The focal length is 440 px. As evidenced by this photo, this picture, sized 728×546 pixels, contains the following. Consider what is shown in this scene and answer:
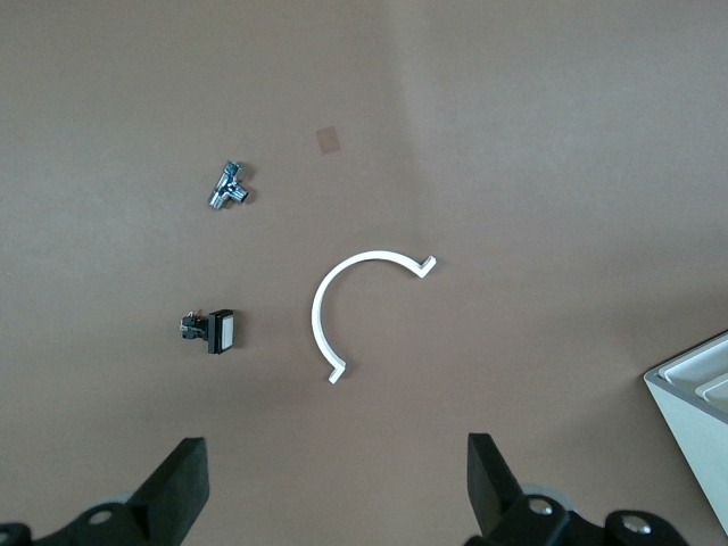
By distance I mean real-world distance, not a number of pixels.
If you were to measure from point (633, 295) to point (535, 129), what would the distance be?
0.239m

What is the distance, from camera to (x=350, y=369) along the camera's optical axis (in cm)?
56.2

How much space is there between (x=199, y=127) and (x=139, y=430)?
1.305 ft

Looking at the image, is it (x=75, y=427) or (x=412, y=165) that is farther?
(x=75, y=427)

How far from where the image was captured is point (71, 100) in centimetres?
52.7

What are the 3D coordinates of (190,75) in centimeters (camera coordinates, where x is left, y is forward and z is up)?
(21.1, 52.0, 24.1)

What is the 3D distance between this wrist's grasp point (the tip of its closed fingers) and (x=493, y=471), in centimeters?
6.3

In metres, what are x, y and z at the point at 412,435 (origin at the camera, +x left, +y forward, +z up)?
(-0.058, 0.572, -0.204)

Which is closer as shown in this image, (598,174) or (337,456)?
(598,174)

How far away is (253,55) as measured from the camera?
20.33 inches

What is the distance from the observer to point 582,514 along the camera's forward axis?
580 mm

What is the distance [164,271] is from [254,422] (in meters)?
0.225

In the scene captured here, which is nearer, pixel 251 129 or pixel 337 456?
pixel 251 129

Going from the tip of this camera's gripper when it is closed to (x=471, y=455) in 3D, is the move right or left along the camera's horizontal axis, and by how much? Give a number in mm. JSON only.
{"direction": "right", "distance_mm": 44}

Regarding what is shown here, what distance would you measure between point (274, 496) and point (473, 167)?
19.57 inches

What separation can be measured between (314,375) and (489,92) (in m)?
0.407

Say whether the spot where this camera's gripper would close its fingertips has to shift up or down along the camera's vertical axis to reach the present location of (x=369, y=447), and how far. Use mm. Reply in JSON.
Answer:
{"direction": "down", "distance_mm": 160}

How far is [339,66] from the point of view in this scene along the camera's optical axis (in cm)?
51.6

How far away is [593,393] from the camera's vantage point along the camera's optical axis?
561mm

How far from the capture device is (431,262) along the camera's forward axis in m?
0.532

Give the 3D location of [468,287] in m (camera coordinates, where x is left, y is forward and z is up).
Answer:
(-0.125, 0.547, -0.011)

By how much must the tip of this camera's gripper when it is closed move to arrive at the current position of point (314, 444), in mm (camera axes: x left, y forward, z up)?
(59, 412, -156)

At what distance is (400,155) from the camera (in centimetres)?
52.8

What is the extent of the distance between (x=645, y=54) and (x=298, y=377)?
22.38 inches

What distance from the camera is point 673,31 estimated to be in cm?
50.5
